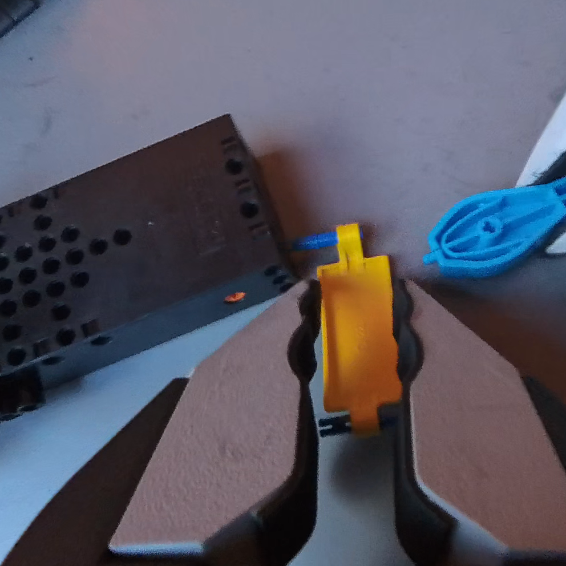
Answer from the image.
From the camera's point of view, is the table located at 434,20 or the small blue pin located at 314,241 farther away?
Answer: The table
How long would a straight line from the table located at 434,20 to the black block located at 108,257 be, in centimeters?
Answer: 14.9 cm
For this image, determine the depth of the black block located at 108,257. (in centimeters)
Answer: 15.5 cm
